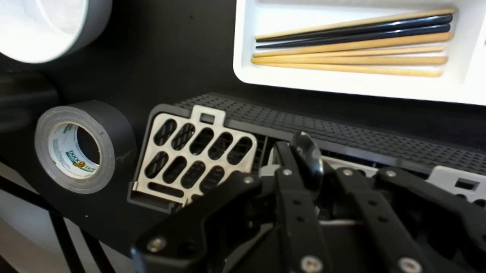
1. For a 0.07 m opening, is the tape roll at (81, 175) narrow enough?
No
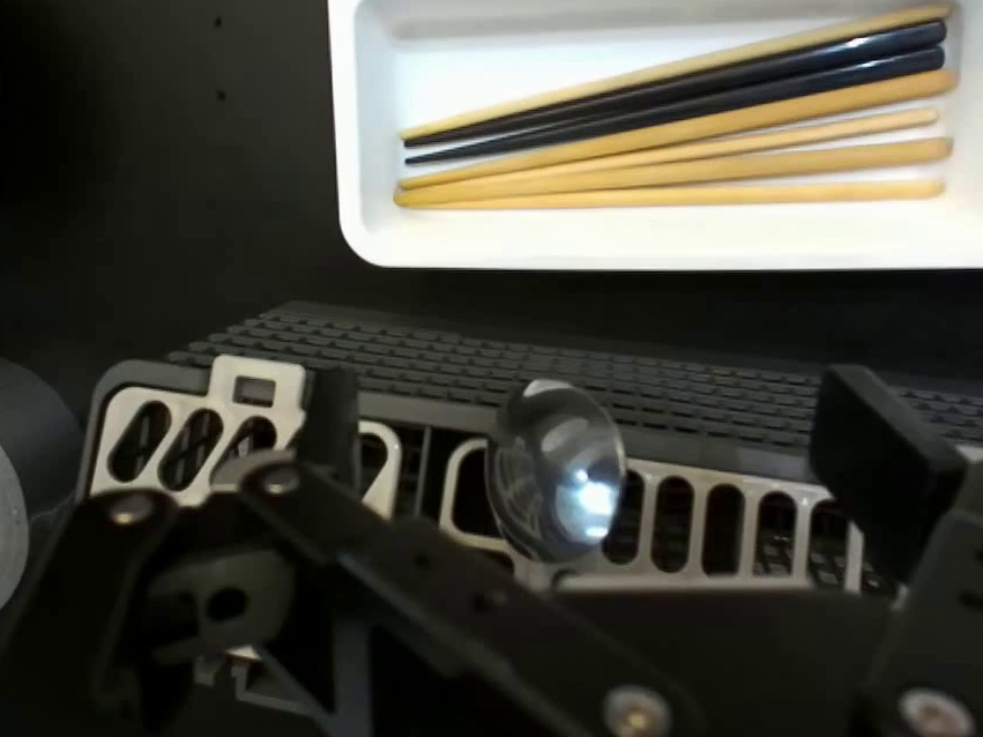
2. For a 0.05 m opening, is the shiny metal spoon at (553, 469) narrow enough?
Yes
